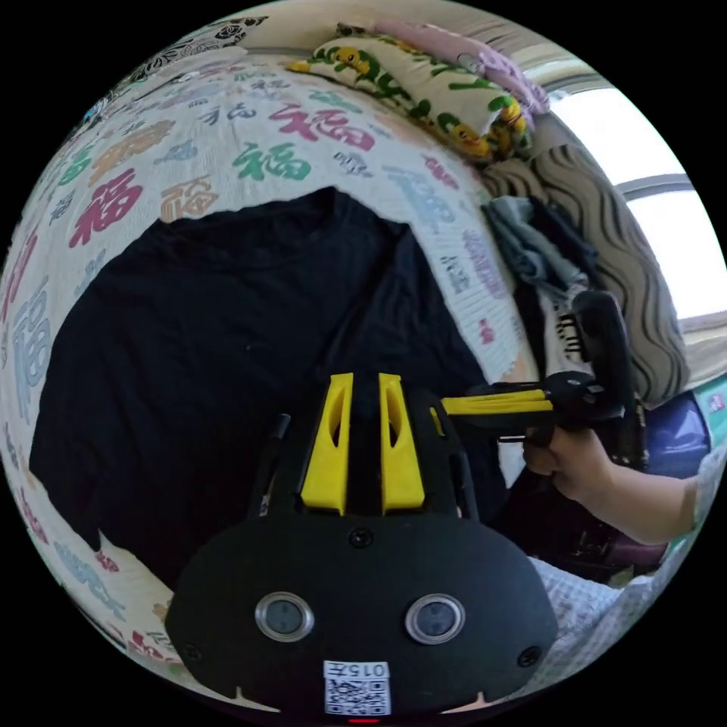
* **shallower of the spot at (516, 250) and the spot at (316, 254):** The spot at (316, 254)
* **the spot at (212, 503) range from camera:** 4.8 inches
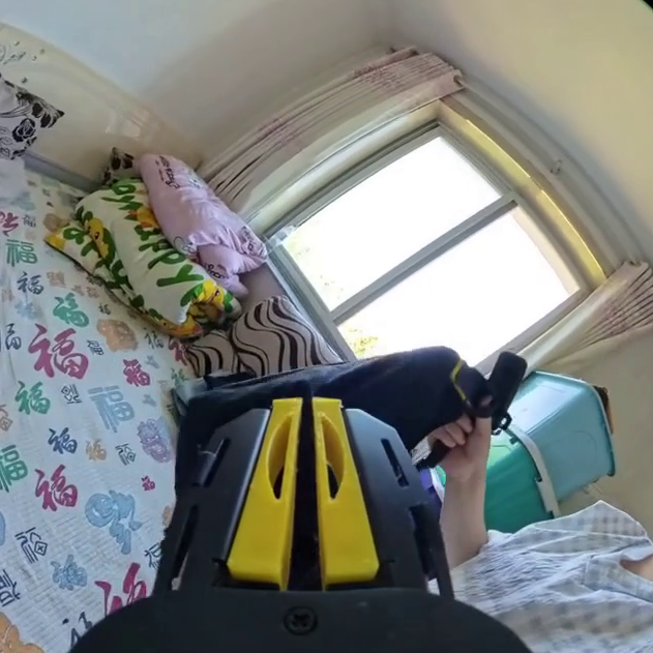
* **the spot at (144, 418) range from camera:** 30.2 inches
